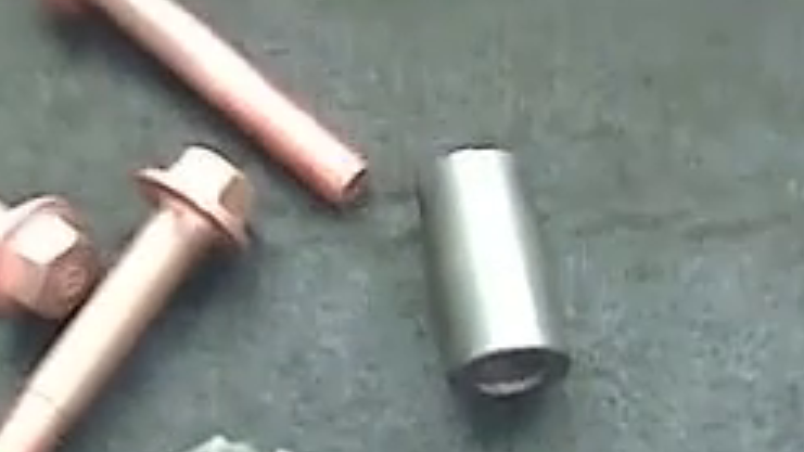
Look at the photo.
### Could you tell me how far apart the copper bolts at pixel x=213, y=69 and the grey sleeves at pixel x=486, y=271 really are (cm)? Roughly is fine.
Best guess: 6 centimeters.

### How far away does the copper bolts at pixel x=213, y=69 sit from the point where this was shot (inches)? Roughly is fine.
10 inches or so.

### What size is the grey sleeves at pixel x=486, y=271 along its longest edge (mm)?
It measures roughly 40 millimeters.

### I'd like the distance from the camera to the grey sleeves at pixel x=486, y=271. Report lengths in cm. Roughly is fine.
The grey sleeves at pixel x=486, y=271 sits about 22 centimeters away.

